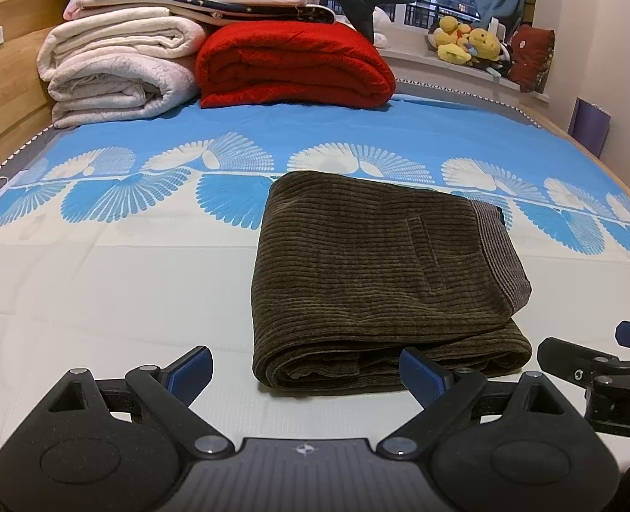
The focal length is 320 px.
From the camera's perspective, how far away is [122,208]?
0.48 metres

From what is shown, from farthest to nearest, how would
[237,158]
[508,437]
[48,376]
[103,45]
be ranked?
[103,45] > [237,158] > [48,376] > [508,437]

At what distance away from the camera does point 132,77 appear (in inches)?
29.44

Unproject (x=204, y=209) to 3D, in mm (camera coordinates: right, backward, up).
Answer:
(-170, -478, 74)

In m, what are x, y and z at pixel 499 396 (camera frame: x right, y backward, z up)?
(0.056, -0.079, -0.041)

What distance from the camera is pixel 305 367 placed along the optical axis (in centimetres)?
25.2

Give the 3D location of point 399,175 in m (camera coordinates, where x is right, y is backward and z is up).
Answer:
(0.164, -0.601, 0.157)

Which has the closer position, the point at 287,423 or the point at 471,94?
the point at 287,423

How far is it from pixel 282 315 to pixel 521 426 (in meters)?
0.22

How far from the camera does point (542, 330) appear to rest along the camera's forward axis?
1.120 ft

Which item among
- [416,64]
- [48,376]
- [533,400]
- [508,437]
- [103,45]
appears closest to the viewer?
[508,437]

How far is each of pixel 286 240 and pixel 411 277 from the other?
0.443ft

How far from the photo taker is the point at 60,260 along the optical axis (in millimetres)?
378

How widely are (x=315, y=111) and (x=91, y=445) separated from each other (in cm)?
92.3

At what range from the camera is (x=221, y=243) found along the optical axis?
42.3 cm

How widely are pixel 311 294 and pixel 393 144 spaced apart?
55.8 cm

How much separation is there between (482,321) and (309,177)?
9.96 inches

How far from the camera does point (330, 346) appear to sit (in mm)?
249

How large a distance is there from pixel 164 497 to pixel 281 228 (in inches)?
12.34

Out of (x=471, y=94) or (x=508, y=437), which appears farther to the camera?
(x=471, y=94)

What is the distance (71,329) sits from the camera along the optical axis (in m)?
0.30

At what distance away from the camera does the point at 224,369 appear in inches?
11.48

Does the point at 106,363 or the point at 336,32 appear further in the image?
the point at 336,32
